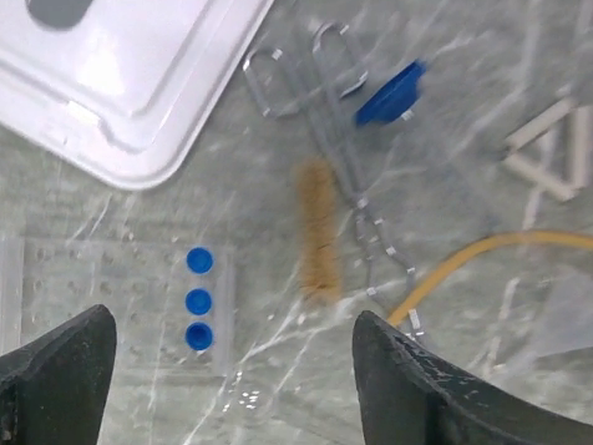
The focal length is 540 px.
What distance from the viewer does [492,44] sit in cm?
38.9

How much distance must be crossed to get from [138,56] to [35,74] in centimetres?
6.2

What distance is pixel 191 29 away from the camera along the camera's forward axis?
335mm

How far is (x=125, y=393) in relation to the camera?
32.2cm

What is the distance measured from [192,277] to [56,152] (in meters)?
0.11

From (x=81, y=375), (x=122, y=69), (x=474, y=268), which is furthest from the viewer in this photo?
(x=474, y=268)

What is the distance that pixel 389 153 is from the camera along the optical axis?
36.8cm

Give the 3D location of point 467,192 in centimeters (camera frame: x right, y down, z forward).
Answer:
(11.6, -2.0, 37.8)

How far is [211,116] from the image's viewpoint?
345 millimetres

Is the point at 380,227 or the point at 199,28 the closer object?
the point at 199,28

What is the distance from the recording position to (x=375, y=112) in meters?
0.34

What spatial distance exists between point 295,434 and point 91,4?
29.6cm

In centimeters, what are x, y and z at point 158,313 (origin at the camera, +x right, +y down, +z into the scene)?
(-8.6, 5.7, 32.9)

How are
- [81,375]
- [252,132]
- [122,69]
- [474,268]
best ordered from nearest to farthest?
[81,375], [122,69], [252,132], [474,268]

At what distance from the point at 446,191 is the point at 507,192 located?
0.04 meters

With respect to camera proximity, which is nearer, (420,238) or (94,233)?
(94,233)

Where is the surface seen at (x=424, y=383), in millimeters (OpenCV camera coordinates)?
(22, 27, 92)

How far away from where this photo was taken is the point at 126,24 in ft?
1.07

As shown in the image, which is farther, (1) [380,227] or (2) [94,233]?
(1) [380,227]

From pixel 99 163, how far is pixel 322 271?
149 millimetres

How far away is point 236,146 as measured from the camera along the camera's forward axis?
346 millimetres

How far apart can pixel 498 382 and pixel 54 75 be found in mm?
350

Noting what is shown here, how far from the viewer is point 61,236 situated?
0.32 m
